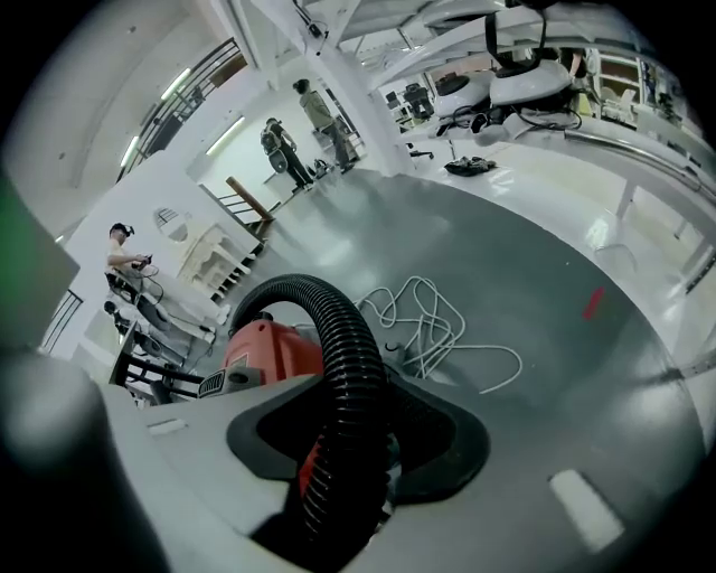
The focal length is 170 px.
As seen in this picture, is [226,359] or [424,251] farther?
[424,251]

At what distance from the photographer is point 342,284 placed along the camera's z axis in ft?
2.84

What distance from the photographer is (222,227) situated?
74.31 inches

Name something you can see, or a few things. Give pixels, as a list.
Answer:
- ribbed hose (349, 381)

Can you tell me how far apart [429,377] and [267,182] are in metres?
4.75

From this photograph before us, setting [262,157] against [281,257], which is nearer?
[281,257]

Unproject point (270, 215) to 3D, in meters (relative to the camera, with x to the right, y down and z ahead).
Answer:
(-1.892, -1.622, 3.281)

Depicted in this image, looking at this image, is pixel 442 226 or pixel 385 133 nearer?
pixel 442 226

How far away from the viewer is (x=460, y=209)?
0.71 m

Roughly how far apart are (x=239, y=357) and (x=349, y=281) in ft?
2.21

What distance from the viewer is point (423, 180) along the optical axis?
1025 mm

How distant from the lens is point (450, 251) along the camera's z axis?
62.5cm

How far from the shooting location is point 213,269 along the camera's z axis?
6.218 feet

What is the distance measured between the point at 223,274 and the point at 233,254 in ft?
1.10

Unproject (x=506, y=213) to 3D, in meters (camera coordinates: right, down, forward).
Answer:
(0.640, -0.332, 0.558)

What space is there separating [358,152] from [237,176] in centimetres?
303.9

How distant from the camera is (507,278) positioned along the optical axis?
1.476 feet

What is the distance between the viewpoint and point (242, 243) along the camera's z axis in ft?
7.00
